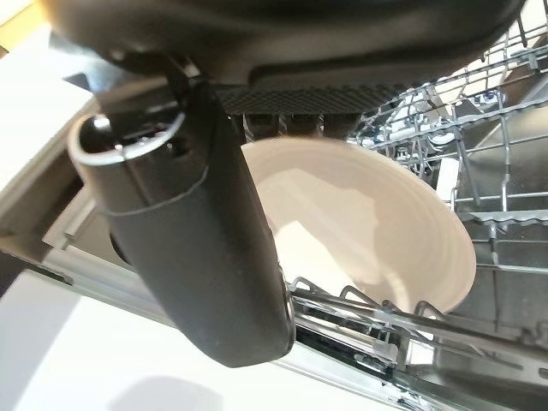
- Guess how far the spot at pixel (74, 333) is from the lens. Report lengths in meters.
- The z-distance from the camera to the spot at pixel (74, 333) is 0.160 m.
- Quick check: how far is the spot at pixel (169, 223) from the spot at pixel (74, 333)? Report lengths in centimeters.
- The spot at pixel (74, 333) lies at a distance from the spot at pixel (169, 223) of about 15.7 cm.
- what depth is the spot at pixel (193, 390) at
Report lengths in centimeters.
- The spot at pixel (193, 390) is at a depth of 21.2 cm.
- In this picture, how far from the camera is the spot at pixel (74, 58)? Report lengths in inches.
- Looking through the camera, the spot at pixel (74, 58) is about 1.9 in away.
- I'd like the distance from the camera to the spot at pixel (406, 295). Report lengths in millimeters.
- Relative to the camera, the spot at pixel (406, 295) sits at a depth of 206 mm.
